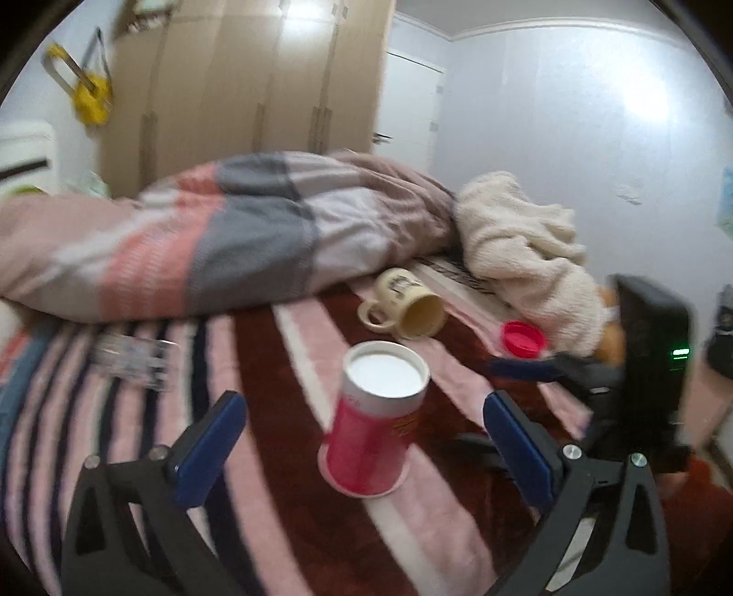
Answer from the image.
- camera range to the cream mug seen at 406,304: 38.4 cm
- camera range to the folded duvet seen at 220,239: 39.9 cm
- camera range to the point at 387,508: 20.0 cm
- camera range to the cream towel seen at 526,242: 48.1 cm
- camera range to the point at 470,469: 23.2 cm
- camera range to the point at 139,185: 131.7 cm
